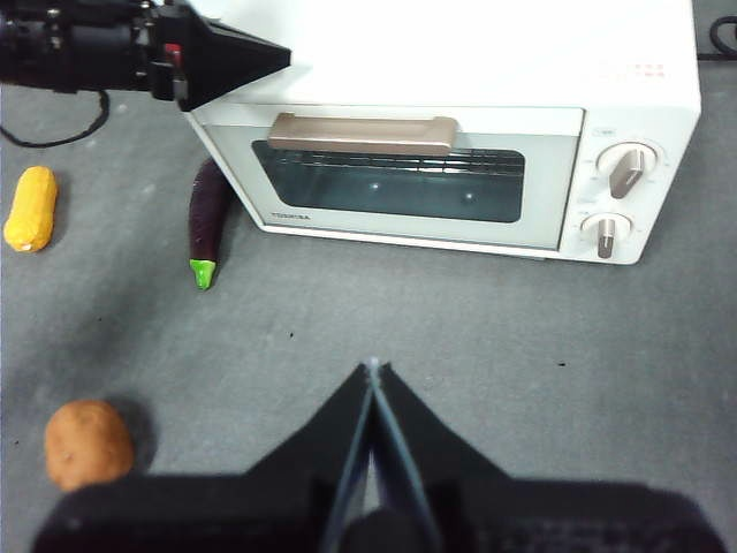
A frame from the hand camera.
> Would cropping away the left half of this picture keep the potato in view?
No
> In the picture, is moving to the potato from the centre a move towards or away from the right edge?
Away from
